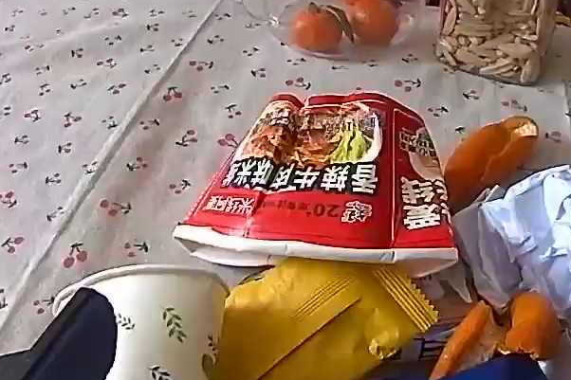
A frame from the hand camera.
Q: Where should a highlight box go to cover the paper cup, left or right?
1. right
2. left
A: 2
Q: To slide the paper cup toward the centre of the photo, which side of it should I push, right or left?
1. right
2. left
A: 2
